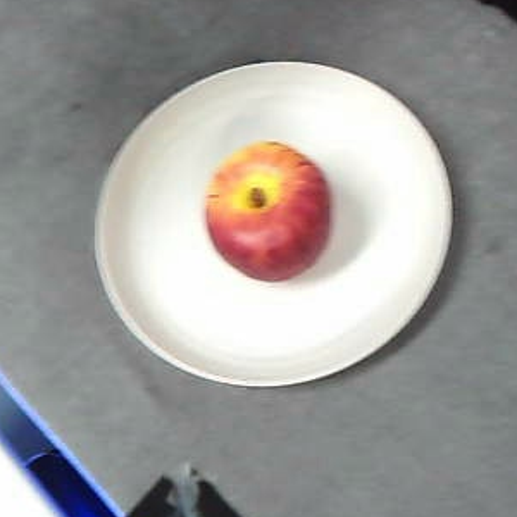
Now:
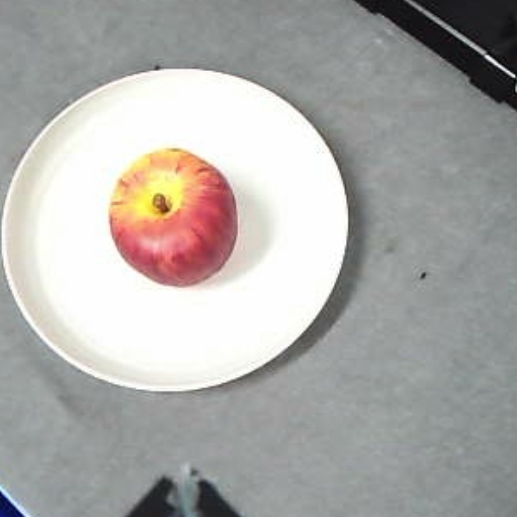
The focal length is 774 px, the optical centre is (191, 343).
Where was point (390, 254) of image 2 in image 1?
[492, 253]
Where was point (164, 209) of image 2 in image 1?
[260, 203]
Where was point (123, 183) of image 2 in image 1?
[220, 176]
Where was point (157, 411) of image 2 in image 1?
[243, 404]
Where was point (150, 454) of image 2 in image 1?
[233, 448]
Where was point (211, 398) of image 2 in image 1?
[296, 396]
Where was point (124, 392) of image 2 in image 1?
[211, 384]
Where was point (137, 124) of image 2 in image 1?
[234, 117]
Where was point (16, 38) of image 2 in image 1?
[118, 31]
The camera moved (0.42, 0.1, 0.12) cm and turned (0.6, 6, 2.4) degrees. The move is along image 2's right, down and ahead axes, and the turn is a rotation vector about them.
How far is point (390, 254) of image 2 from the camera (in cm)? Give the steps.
Match in image 1: (492, 253)
Lens distortion: small
Without the rotation = (492, 253) rotated by (-0.6, -6, -2.4) degrees = (398, 254)
Parallax in x = 398 - 390 = 8 px, too small to triangulate
Depth ≈ 45.7 cm
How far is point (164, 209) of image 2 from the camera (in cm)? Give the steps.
Match in image 1: (260, 203)
Lens distortion: small
Without the rotation = (260, 203) rotated by (-0.6, -6, -2.4) degrees = (173, 211)
Parallax in x = 173 - 164 = 9 px, too small to triangulate
Depth ≈ 40.9 cm
